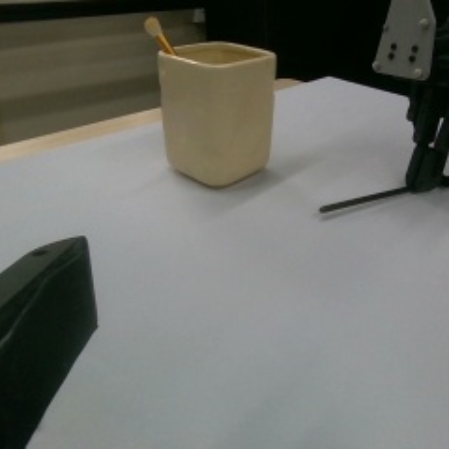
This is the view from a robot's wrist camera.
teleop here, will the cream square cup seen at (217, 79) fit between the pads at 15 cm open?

yes

